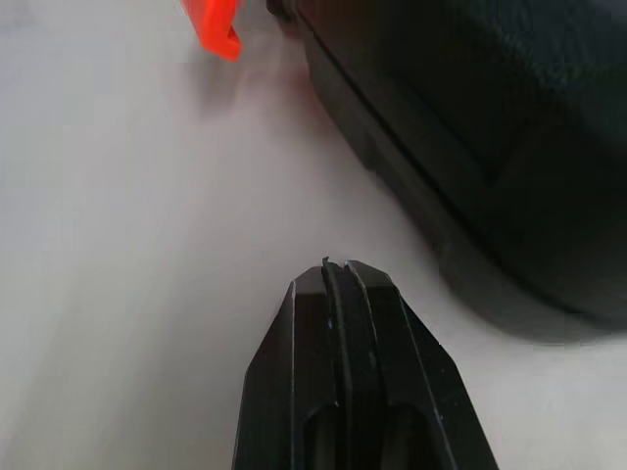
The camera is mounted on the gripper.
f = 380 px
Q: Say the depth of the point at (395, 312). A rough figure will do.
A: I'd estimate 7 cm.
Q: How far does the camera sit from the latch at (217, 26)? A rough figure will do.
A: Close to 11 cm.
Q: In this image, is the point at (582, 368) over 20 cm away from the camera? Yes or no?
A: No
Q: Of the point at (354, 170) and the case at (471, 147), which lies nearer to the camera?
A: It looks like the case at (471, 147) is nearer.
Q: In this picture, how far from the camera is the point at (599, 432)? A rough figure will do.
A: It's about 8 cm away.
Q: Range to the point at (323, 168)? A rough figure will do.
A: Around 12 cm.
